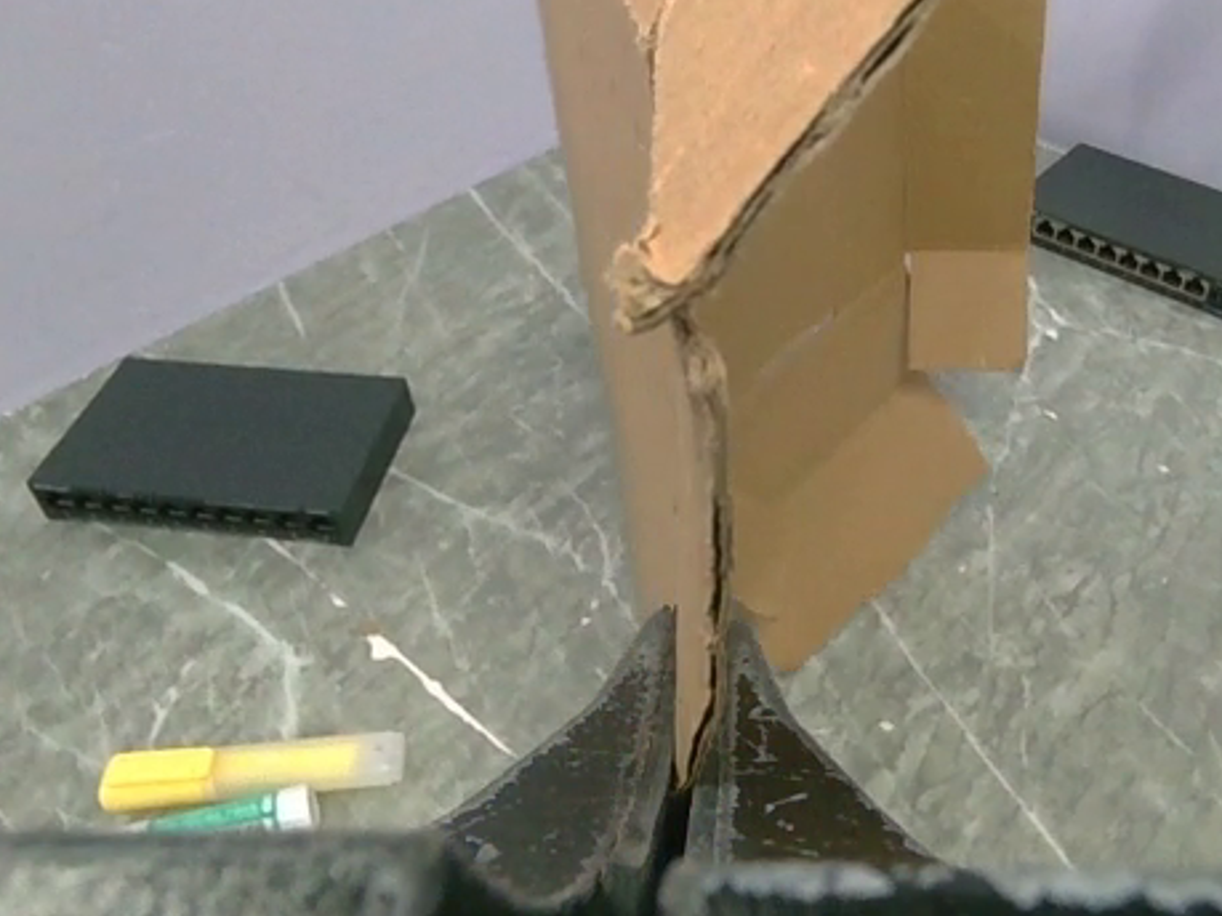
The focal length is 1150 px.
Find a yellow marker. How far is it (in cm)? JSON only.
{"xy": [158, 776], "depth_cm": 44.9}
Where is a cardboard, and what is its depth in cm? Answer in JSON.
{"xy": [770, 400], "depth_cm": 49.8}
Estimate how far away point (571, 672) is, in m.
0.507
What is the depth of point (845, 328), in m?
0.521
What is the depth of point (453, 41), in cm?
73.9
